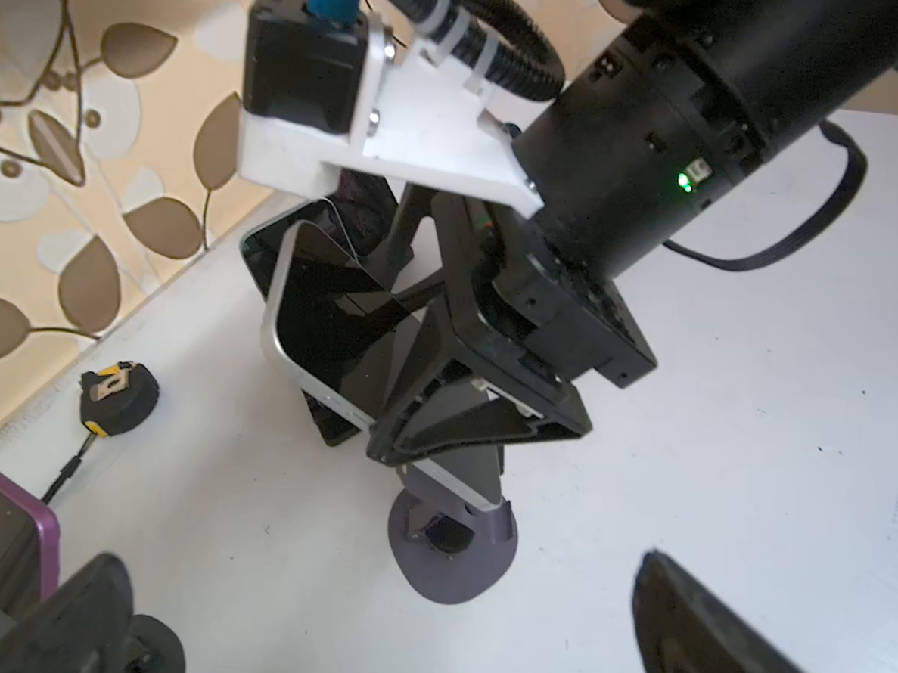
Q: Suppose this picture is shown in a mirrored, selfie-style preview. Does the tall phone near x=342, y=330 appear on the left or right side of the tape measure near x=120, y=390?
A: left
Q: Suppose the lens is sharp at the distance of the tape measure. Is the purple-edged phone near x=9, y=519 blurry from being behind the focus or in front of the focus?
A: in front of the focus
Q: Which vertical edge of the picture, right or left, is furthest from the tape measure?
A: right
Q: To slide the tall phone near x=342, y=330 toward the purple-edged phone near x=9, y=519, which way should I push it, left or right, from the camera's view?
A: left
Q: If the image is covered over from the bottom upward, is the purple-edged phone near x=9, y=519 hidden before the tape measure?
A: yes
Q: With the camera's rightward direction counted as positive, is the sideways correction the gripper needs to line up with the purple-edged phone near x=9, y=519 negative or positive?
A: negative
